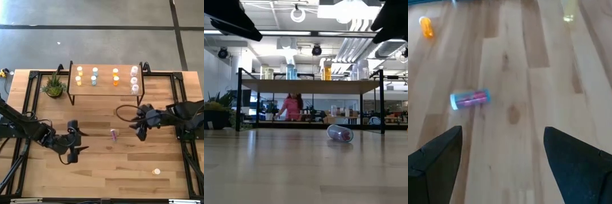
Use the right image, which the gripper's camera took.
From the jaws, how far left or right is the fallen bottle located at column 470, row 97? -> 43 millimetres to the left
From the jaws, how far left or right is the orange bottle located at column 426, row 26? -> 169 millimetres to the left
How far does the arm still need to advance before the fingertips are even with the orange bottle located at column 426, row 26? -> 391 millimetres
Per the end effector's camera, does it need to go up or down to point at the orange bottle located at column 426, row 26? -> up
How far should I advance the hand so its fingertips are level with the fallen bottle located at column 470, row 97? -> 195 millimetres
